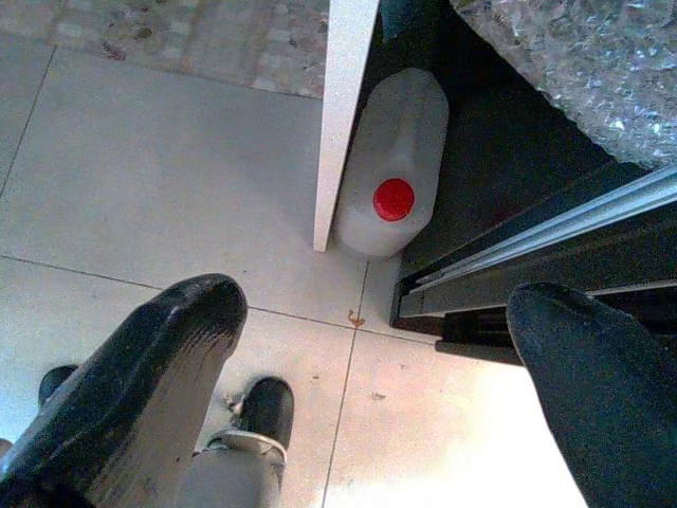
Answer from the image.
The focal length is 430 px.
point column 182, row 328 vs point column 570, row 256 farther	point column 570, row 256
distance to point column 497, row 450 minus distance to point column 92, row 380 (cm)	59
point column 436, row 164 observed depth (cm)	51
point column 294, row 381 distance from lens (cm)	65
point column 409, row 288 z distance from camera (cm)	60
straight-line distance point column 409, row 288 to point column 436, row 164 (cm)	18
